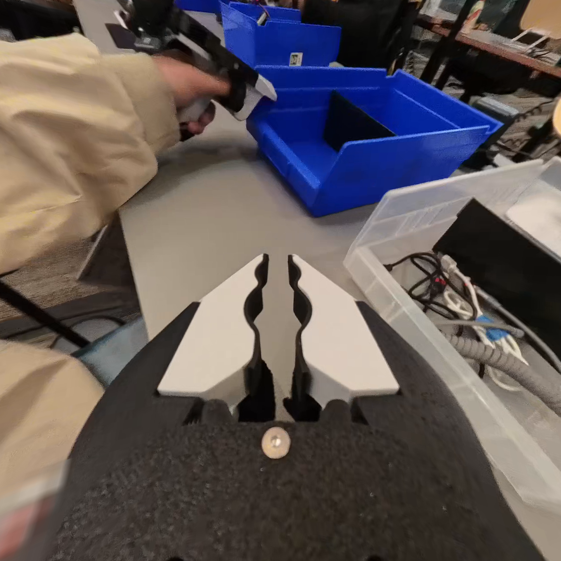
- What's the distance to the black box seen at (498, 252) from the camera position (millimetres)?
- ~242 mm
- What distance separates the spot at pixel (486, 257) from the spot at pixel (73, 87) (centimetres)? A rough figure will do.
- ~44 cm
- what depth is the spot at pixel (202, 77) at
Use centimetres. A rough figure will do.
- ~27 cm
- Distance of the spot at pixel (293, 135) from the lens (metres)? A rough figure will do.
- ~0.41 m
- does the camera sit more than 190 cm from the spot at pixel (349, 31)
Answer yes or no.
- no
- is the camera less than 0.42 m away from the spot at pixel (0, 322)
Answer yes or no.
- no
